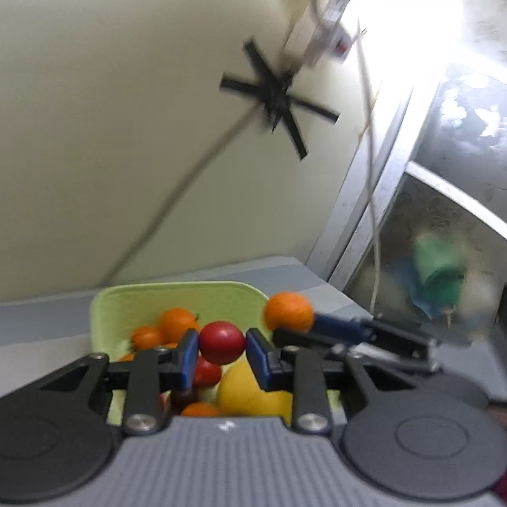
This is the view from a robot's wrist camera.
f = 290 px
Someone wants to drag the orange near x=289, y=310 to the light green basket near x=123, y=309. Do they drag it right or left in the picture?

left

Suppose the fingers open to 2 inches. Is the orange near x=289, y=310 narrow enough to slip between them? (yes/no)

yes

